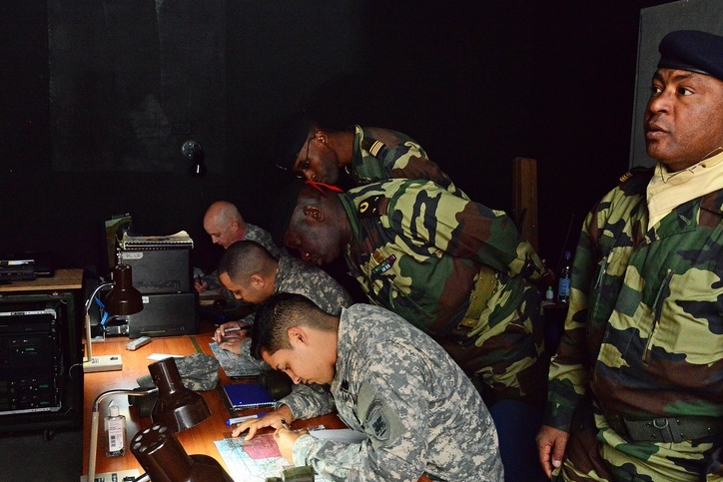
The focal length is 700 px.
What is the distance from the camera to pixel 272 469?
74.8 inches

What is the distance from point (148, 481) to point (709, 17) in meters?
2.75

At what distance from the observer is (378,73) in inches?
191

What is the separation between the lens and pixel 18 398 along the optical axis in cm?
396

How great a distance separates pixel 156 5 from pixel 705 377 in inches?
154

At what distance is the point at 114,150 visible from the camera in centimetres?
440

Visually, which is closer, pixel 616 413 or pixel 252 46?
pixel 616 413

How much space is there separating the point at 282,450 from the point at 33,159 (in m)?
3.13

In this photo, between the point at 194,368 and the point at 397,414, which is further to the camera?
the point at 194,368

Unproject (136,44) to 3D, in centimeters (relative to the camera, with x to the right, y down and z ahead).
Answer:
(-140, -122, 440)

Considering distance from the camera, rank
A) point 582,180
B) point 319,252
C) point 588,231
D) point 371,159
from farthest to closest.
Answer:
point 582,180 → point 371,159 → point 319,252 → point 588,231

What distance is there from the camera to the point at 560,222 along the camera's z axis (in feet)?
15.1

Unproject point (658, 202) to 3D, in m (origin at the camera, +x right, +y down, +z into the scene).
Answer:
(0.73, -0.10, 1.72)

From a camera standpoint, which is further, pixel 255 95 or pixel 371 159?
pixel 255 95

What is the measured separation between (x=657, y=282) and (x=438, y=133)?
11.3 feet

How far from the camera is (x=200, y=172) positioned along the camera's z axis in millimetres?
4476

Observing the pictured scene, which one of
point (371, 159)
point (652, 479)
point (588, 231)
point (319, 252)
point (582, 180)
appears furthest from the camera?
point (582, 180)

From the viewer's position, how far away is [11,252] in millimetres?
4139

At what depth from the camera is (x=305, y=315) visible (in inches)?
80.8

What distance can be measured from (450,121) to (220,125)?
1.62m

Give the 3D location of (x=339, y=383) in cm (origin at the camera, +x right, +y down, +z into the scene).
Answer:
(-7, 43, 209)

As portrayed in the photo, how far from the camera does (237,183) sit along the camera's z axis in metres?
4.62

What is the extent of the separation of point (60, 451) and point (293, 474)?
8.85 ft
